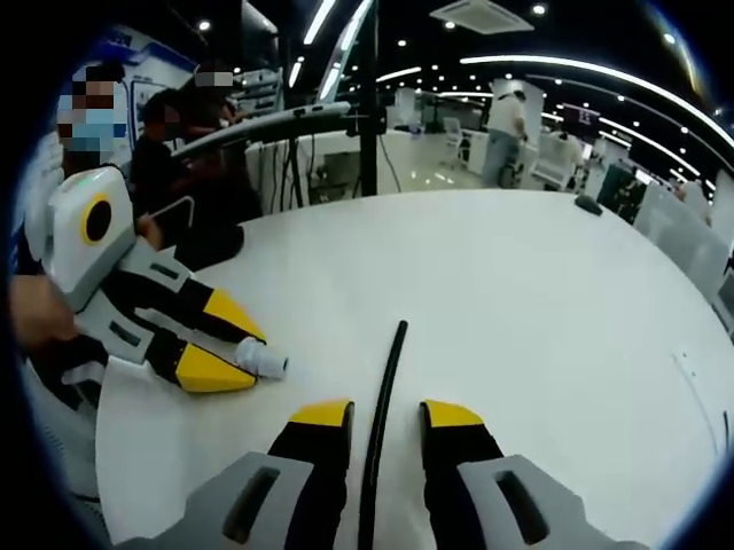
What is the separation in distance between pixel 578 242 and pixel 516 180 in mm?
3525

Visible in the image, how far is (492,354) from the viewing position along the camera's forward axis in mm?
148

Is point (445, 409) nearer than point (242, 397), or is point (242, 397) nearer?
point (445, 409)

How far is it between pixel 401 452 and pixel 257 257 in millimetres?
226

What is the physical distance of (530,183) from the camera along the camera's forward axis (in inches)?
103.08

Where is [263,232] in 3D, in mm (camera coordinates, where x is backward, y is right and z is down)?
(-282, -146, -68)

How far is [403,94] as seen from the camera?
385.6cm

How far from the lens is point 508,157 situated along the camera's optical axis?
2.826m

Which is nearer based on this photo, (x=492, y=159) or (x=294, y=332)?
(x=294, y=332)

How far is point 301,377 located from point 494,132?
148.76 inches

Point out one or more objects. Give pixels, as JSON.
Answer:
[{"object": "black cable", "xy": [384, 391]}]

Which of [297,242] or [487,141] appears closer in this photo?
[297,242]

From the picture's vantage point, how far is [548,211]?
0.391 m

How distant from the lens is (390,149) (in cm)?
159.4

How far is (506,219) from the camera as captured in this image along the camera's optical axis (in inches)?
12.87

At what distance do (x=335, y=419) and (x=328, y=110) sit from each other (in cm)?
35.1

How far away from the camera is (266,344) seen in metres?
0.153

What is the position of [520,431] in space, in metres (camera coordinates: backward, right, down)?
(-0.104, 0.083, 0.085)
